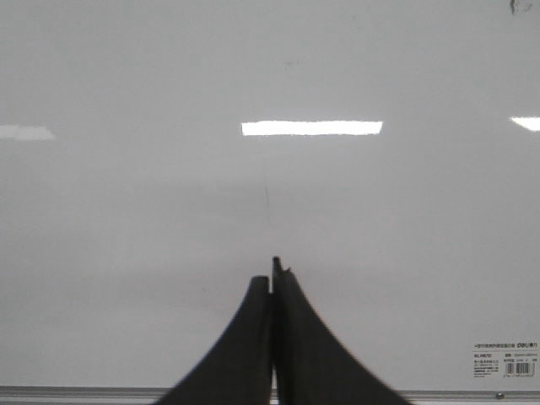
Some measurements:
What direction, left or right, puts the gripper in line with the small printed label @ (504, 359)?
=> Right.
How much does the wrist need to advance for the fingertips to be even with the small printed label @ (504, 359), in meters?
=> 0.166 m.
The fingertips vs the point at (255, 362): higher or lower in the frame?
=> Higher.
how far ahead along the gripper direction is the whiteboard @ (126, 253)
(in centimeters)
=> 18.5 cm.
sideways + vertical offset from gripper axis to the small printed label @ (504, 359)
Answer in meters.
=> 0.183 m right; 0.168 m down.
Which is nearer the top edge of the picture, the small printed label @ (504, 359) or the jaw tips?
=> The jaw tips.
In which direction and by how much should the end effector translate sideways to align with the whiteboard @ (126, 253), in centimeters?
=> 11.2 cm left.
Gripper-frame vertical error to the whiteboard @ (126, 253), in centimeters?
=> 8.5 cm down.
